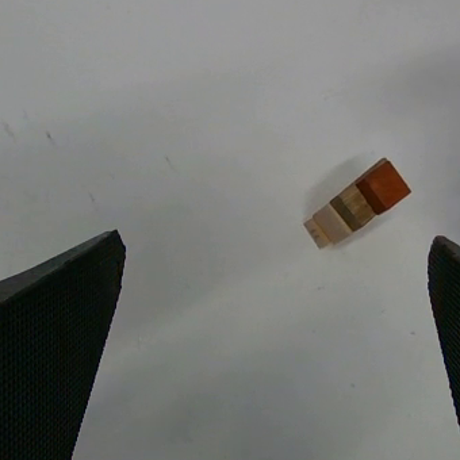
Operator: Quick check: width of the block at pixel 380,184? [inches]
Robot: 1.2
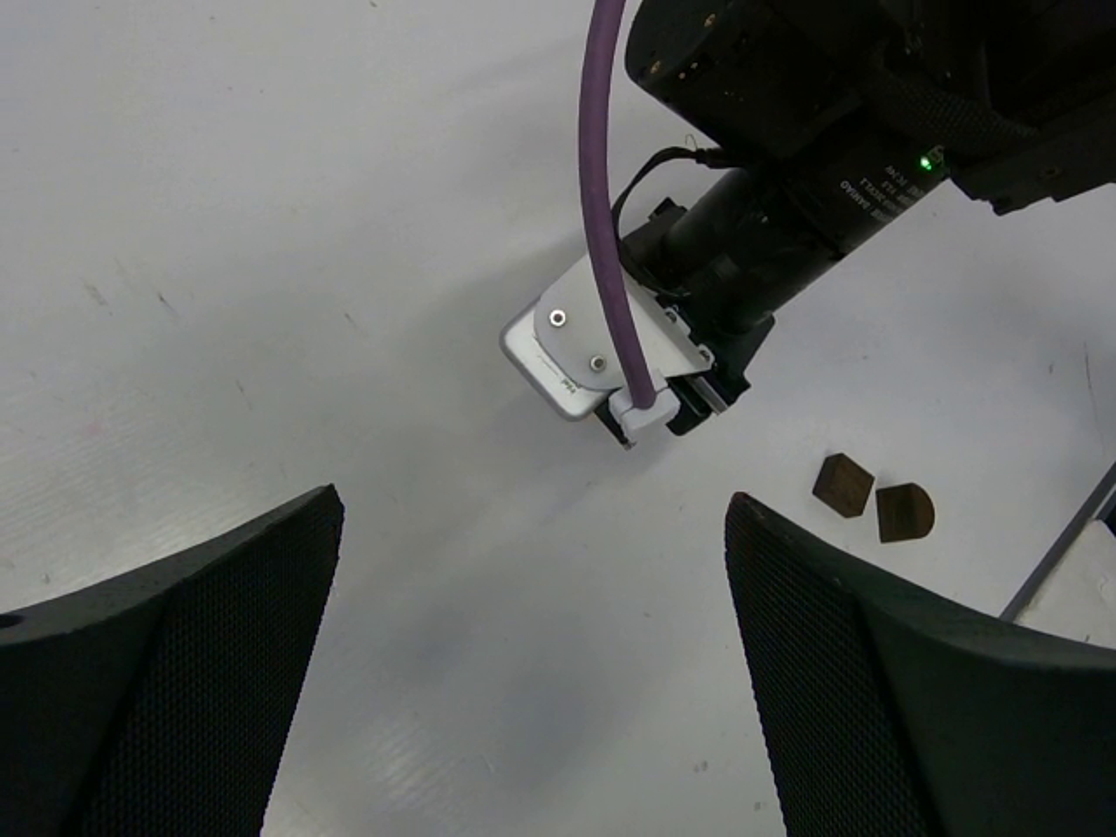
Operator: Quick check: width of the dark brown block at pixel 843,487? [inches]
Robot: 1.3
